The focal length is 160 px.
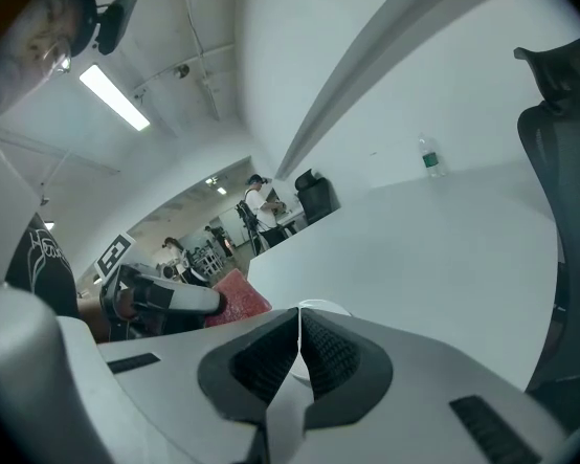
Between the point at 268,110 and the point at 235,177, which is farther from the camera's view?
the point at 235,177

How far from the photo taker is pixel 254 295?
0.462ft

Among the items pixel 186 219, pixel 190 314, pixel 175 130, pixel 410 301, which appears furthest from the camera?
pixel 186 219

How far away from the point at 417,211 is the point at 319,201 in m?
1.296

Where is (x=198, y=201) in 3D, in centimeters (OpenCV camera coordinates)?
(-272.1, -90.0, 435.1)

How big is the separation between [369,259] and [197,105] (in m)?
3.464

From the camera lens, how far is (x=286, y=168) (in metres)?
2.470

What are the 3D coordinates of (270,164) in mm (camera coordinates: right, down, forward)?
(-350, -1182, 2677)

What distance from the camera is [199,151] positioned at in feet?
8.799

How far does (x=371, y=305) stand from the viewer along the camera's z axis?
21.1 centimetres

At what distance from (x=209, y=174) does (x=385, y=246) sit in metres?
3.215

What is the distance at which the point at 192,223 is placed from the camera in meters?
4.356

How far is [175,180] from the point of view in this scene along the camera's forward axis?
263.1 cm

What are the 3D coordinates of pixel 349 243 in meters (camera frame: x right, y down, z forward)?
(0.178, 0.035, 0.457)

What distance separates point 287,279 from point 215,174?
307.7cm

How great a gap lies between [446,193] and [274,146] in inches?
81.09

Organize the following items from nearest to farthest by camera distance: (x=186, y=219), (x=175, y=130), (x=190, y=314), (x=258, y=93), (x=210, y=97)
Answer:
(x=190, y=314) < (x=258, y=93) < (x=210, y=97) < (x=175, y=130) < (x=186, y=219)

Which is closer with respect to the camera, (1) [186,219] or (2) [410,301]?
(2) [410,301]

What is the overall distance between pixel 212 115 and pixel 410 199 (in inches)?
146.90

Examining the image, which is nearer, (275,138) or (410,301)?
(410,301)

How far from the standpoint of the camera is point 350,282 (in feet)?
0.956

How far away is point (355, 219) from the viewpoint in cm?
62.9

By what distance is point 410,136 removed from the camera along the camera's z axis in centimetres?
58.8
